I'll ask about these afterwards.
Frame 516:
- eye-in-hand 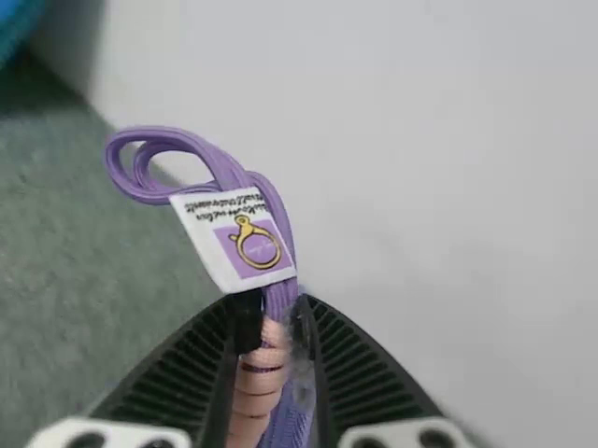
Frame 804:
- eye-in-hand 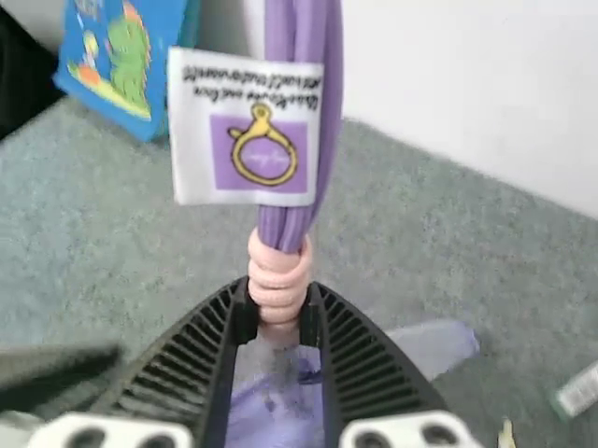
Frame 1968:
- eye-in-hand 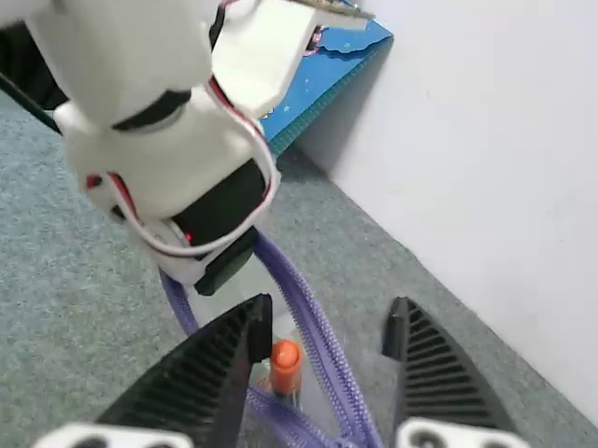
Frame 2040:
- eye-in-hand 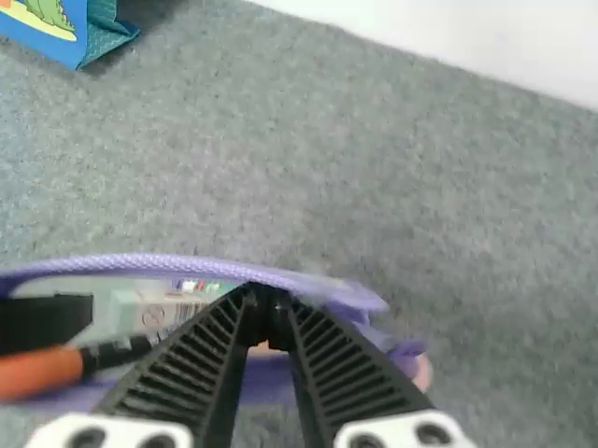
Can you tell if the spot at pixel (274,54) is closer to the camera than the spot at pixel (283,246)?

no

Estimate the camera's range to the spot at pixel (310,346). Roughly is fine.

Measured from the camera, the spot at pixel (310,346) is 0.10 m away.

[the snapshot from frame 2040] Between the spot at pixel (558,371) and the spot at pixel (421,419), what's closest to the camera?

Of the spot at pixel (558,371) and the spot at pixel (421,419), the lower depth value goes to the spot at pixel (421,419).

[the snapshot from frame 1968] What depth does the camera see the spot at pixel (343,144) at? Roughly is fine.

Judging by eye, the spot at pixel (343,144) is 0.62 m from the camera.

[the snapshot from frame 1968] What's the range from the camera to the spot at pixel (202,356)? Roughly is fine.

Measured from the camera, the spot at pixel (202,356) is 0.10 m away.

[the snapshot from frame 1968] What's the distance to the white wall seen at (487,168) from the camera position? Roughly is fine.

Judging by eye, the white wall seen at (487,168) is 0.47 m from the camera.

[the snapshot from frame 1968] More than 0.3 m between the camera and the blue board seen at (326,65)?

yes

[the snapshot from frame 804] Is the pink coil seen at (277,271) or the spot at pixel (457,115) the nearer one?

Out of the pink coil seen at (277,271) and the spot at pixel (457,115), closest to the camera is the pink coil seen at (277,271).

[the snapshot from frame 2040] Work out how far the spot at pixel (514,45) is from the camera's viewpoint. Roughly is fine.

In camera coordinates, the spot at pixel (514,45) has a depth of 0.35 m.

